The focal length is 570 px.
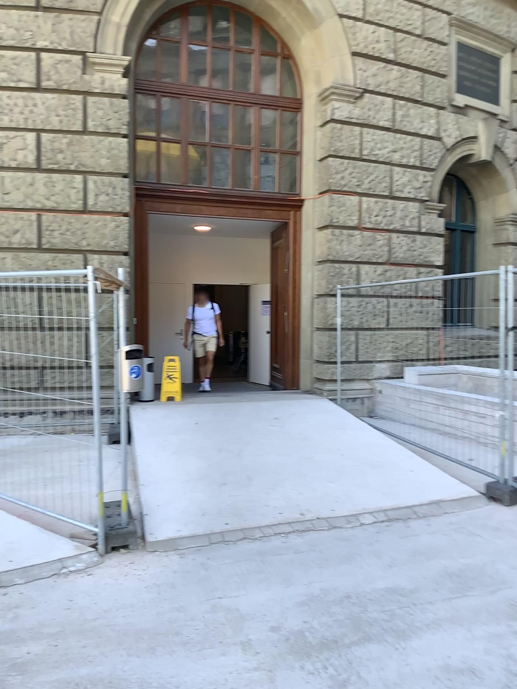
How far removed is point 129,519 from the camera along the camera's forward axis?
4121mm

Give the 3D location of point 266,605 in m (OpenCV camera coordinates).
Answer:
(0.05, 1.51, 3.21)

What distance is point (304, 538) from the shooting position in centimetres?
419

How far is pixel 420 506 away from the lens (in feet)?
15.5

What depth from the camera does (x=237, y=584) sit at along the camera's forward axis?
11.4ft

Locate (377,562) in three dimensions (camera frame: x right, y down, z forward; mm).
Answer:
(780, 1472, 3736)

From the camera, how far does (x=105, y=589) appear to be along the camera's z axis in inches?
135

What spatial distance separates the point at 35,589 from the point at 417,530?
2677mm

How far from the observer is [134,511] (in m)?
4.53

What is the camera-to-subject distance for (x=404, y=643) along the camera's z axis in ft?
9.28

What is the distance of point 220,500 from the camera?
4730 mm

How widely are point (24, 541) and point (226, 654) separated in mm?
1921

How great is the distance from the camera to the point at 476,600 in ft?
10.6

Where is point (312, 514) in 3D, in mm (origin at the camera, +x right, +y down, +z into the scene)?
(432, 1392, 4500)
